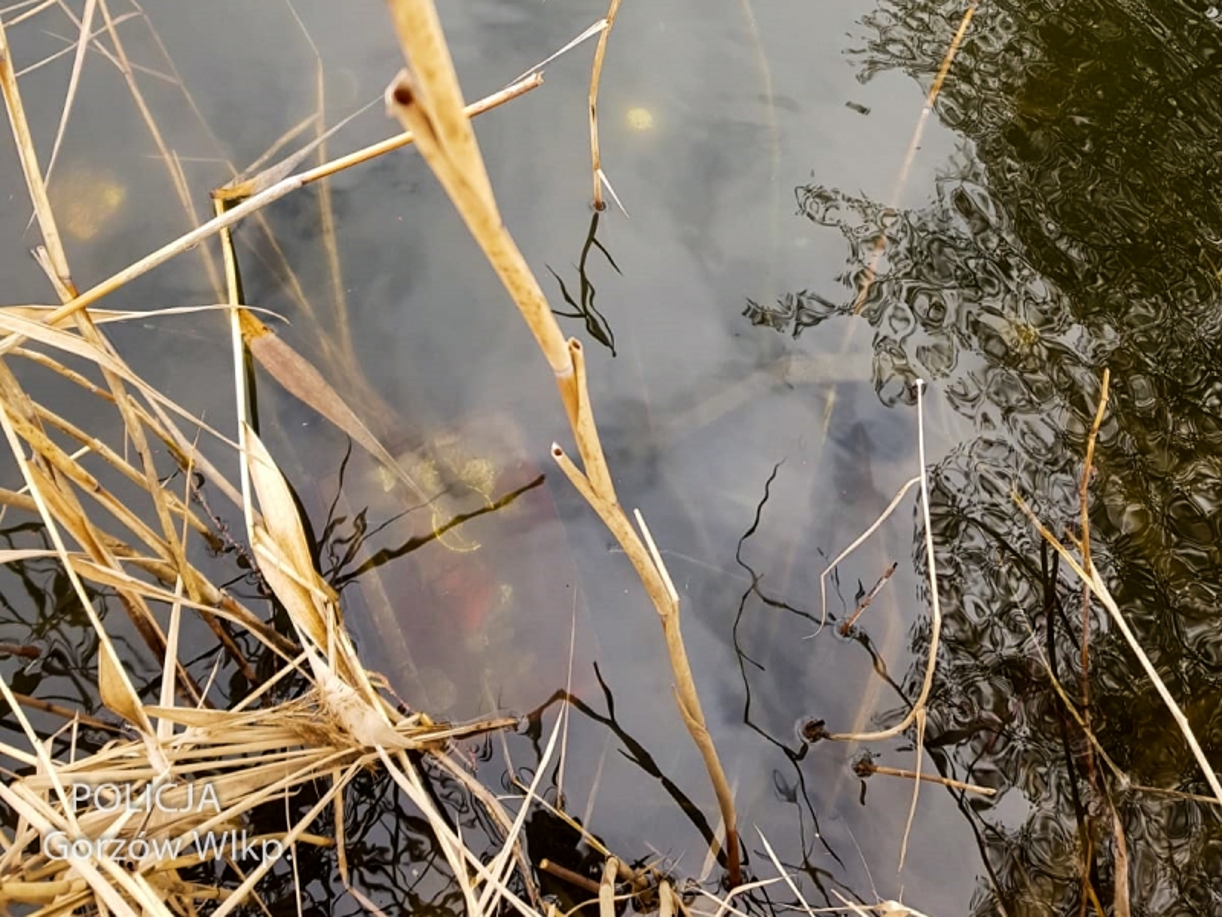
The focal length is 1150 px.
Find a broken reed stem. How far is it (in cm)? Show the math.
Position in the image: (674, 645)
Edge pixels: (555, 443), (738, 884)
Span in pixels = sqrt((738 - 555)**2 + (884 - 443)**2) = 477 px
Actual span ~ 24.7 cm
Depth = focal length * actual span / span in pixels = 1150 * 24.7 / 477 = 59.5 cm
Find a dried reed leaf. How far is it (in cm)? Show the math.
Position in the image: (316, 393)
Edge pixels: (239, 315), (426, 499)
Span in pixels = sqrt((426 - 239)**2 + (499 - 315)**2) = 262 px
Actual span ~ 20.1 cm
Depth = focal length * actual span / span in pixels = 1150 * 20.1 / 262 = 88.2 cm
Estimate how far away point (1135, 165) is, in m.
1.040
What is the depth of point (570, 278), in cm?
98.3
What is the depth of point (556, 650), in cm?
84.1
